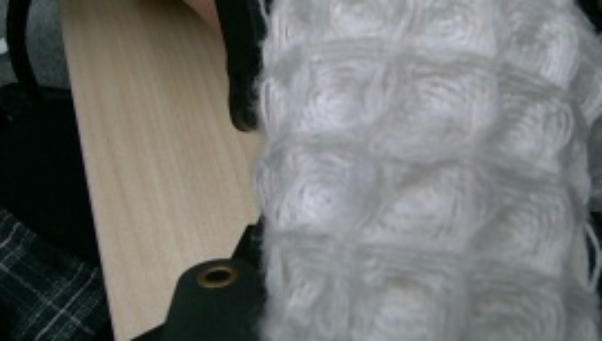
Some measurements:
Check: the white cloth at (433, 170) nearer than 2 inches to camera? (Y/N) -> N
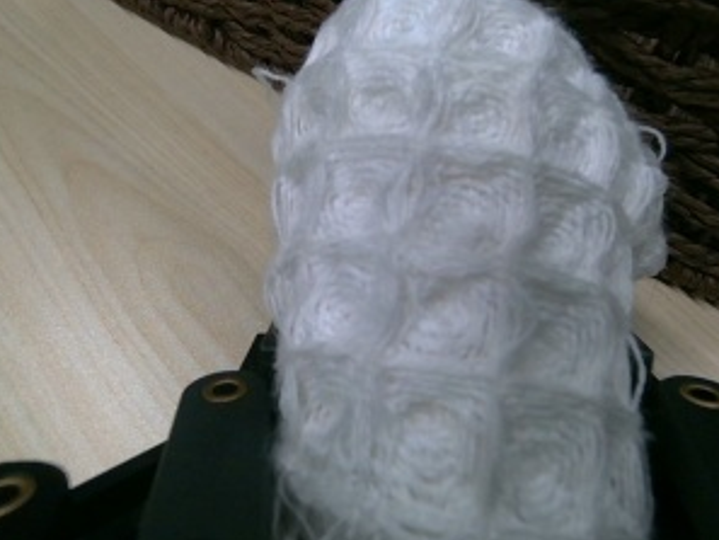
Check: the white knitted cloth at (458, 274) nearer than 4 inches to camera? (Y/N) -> Y
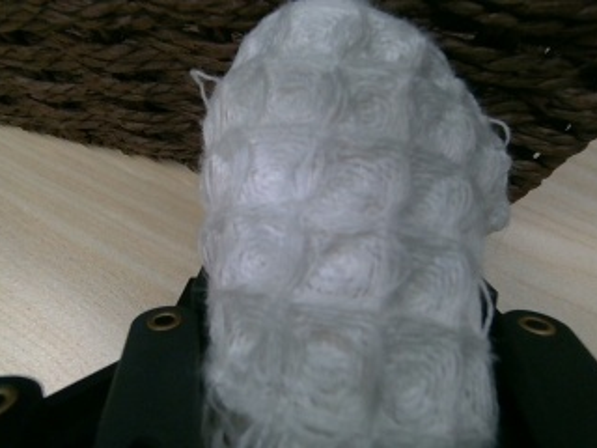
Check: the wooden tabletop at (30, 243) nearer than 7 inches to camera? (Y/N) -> Y
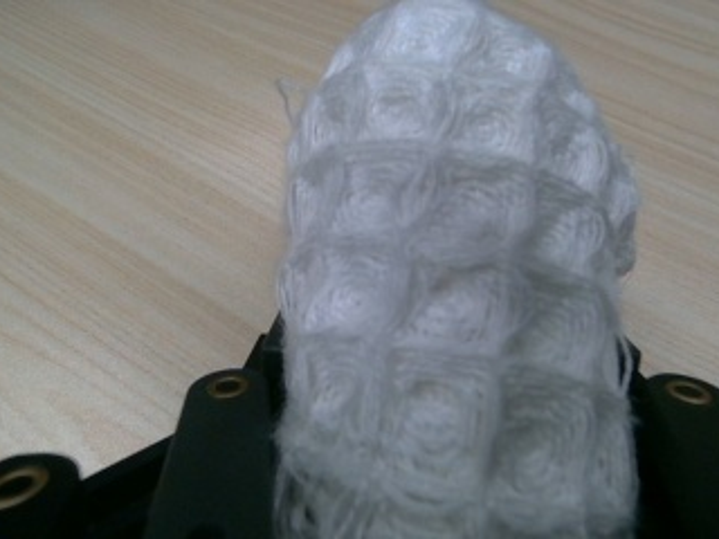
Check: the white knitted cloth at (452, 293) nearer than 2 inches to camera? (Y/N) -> N
